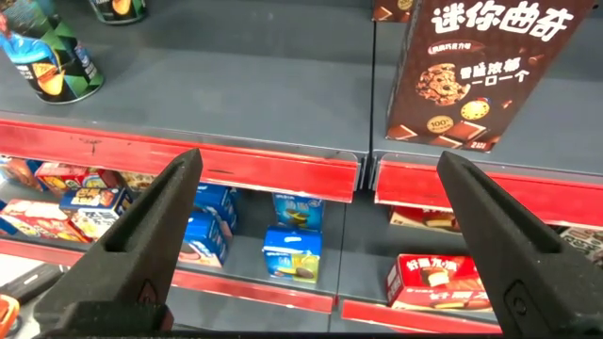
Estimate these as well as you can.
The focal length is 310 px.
Input: What's the camera depth reading for the surface at (144,267) (cm)?
Output: 7.6cm.
Input: Which one is closer to the lens, the surface at (529,164) or the surface at (151,132), in this image?
Output: The surface at (529,164).
Input: Estimate depth: the surface at (514,302). Use cm.
Output: 8.0cm.
Input: distance camera the surface at (514,230)
Use cm.
Output: 8.3cm.
Input: Q: distance between the surface at (514,230) and the surface at (144,267) (cm)?
Output: 9.8cm.
Input: For this image, is the surface at (46,120) less than 20cm away from the camera?
Output: No.
